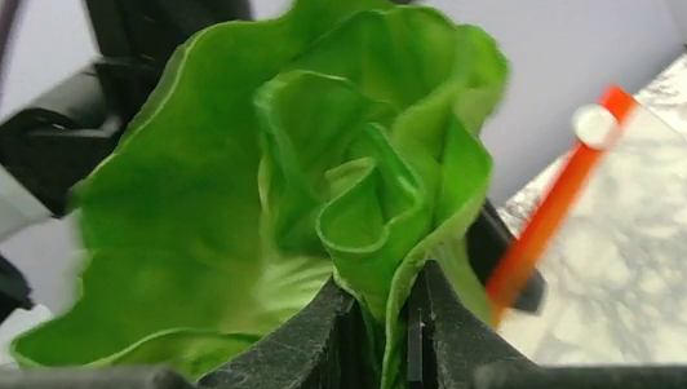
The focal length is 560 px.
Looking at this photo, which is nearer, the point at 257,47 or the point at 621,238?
the point at 257,47

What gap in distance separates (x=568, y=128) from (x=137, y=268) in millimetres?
782

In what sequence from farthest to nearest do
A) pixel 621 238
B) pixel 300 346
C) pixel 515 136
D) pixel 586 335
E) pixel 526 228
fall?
pixel 515 136 → pixel 621 238 → pixel 586 335 → pixel 526 228 → pixel 300 346

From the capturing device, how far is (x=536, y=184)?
75.9cm

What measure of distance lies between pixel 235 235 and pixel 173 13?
0.446ft

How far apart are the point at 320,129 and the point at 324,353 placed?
0.229ft

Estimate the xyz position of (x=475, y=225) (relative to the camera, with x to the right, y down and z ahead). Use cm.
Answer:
(5.7, 1.3, 23.7)

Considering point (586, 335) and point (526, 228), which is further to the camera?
point (586, 335)

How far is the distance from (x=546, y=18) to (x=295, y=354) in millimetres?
785

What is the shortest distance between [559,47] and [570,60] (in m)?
0.03

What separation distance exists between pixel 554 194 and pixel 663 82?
66.1cm

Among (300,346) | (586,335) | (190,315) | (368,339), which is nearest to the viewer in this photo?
(300,346)

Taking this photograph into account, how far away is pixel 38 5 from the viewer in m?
0.65

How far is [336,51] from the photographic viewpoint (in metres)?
0.15

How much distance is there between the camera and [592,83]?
2.632ft

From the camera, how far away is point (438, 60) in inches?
5.55

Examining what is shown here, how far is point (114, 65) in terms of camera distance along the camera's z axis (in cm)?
27.5

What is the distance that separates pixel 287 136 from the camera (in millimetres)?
140

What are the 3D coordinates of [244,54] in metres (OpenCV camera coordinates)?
(-0.025, -0.036, 0.150)

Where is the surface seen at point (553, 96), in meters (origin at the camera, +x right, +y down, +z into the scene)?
(0.310, -0.145, 0.795)

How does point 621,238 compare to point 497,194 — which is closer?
point 621,238

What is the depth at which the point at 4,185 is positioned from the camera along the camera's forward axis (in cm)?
32.6

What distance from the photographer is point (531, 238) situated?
0.752ft
